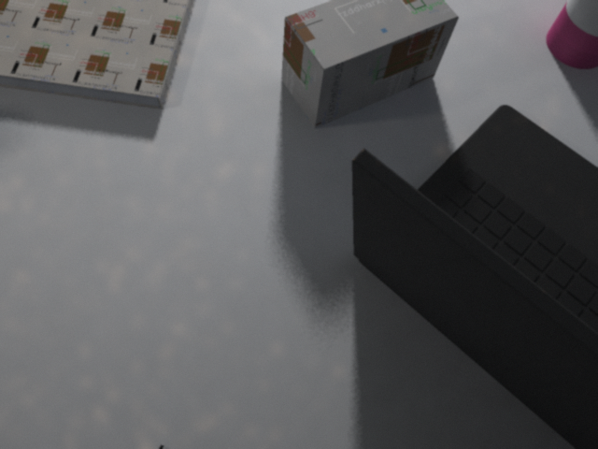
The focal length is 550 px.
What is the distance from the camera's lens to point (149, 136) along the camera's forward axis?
0.462m

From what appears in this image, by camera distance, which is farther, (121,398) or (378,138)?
(378,138)

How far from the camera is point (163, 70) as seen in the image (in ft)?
1.551

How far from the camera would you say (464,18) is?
0.547 metres

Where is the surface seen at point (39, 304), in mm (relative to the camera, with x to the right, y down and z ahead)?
(-184, 57, 394)

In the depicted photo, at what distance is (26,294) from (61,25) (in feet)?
0.796

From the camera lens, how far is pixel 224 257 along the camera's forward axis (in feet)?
1.373

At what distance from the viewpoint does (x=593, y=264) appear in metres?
0.422

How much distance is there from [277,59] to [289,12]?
6.0 cm

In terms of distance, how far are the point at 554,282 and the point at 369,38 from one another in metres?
0.232

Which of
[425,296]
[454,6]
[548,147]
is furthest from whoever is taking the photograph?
[454,6]

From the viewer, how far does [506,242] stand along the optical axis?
42.5cm

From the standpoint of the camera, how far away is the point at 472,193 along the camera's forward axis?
1.457 feet

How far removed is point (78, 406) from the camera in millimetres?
365

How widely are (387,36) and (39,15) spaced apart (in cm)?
30.7

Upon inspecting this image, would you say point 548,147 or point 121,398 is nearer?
point 121,398

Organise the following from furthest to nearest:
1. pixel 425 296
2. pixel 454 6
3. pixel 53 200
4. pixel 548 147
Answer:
1. pixel 454 6
2. pixel 548 147
3. pixel 53 200
4. pixel 425 296

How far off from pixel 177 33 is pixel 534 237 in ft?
1.140

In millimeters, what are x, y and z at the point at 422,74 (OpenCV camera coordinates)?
(110, -133, 493)

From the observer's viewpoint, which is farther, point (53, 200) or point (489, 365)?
point (53, 200)

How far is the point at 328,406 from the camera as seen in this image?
0.376 metres

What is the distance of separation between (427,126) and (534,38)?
0.161 meters

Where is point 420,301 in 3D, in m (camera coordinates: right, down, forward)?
(0.081, 0.051, 0.369)
